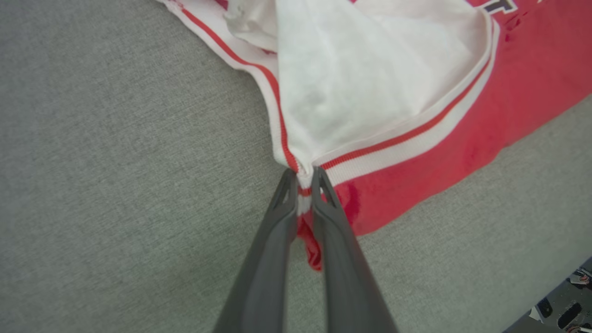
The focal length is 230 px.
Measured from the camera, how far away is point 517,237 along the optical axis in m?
0.142

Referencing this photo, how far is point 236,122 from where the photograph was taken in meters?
0.124

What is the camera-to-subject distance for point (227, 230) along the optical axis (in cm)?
12.1

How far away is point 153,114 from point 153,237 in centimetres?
6.7

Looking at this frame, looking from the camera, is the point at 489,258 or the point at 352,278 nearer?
the point at 352,278

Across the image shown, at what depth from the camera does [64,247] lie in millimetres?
114

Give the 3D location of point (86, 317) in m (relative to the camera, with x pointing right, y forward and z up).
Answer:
(-0.113, 0.113, -0.086)

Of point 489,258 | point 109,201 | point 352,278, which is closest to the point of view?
point 352,278

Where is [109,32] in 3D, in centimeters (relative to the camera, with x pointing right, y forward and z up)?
(-10.6, 12.3, 7.2)

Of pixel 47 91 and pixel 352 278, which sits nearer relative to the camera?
pixel 352 278

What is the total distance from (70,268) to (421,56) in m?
0.222

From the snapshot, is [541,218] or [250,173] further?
[541,218]

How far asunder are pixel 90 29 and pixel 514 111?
0.254 meters

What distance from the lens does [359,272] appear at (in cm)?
5.9

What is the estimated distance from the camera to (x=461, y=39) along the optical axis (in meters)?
0.124

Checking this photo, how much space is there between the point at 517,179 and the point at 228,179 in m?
0.184

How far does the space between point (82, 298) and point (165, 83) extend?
12.5 cm

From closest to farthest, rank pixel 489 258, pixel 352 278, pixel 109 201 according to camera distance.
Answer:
pixel 352 278
pixel 109 201
pixel 489 258

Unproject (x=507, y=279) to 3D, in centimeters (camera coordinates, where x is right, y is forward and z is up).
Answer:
(14.2, 14.3, -8.1)

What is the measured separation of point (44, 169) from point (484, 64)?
0.247 m

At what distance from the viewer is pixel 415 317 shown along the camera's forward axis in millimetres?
134

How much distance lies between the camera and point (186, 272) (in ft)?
0.389

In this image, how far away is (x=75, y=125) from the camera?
11.8cm
